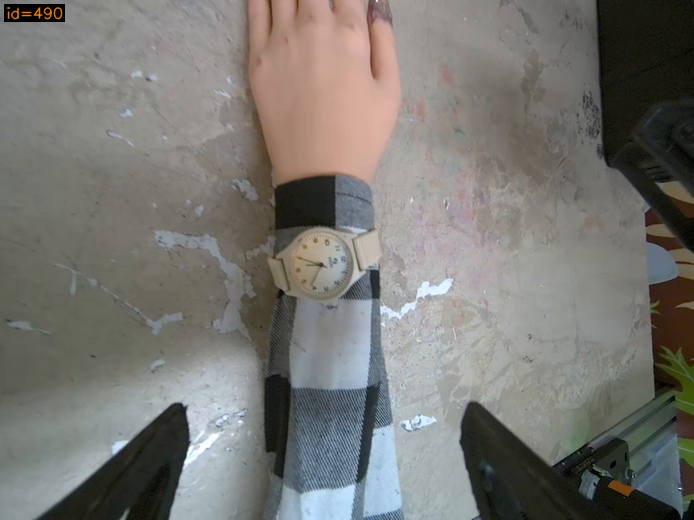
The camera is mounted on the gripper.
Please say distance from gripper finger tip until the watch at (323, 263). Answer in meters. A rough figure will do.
0.06
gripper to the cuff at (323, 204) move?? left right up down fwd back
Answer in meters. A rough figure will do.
0.00 to the left; 0.05 up; 0.07 forward
